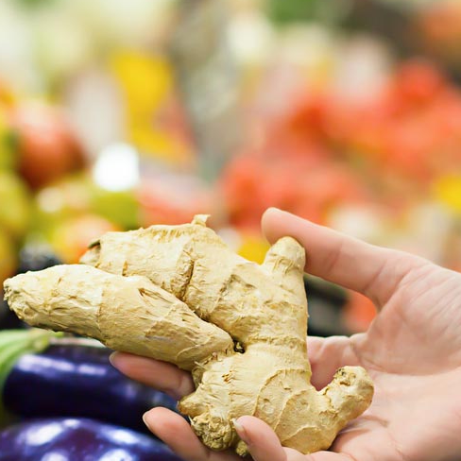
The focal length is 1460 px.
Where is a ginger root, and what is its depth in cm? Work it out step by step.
Pixel: (204, 326)
Edge pixels: (15, 277), (367, 404)
Span in the image = √((367 − 15)² + (404 − 277)²) = 374 px
Physical span ≈ 13.9 cm
Depth = focal length × physical span ÷ span in the image = 1460 × 13.9 ÷ 374 = 54.3 cm
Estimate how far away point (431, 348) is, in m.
0.606
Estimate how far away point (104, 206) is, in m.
1.003
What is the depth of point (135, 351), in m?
0.541
